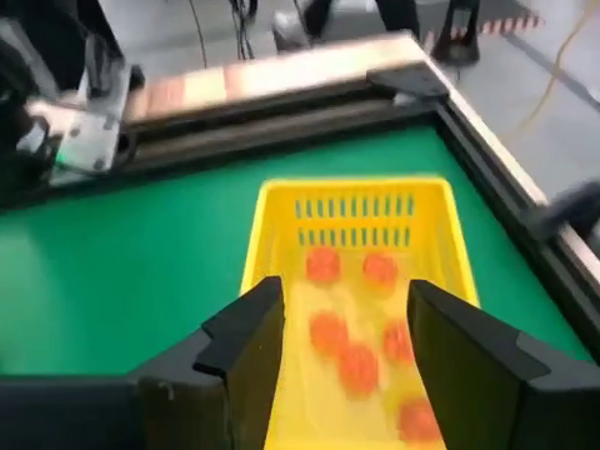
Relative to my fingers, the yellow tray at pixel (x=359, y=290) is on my right.
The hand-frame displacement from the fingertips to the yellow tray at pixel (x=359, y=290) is 2.2 cm right, 7.3 cm down and 13.1 cm forward.
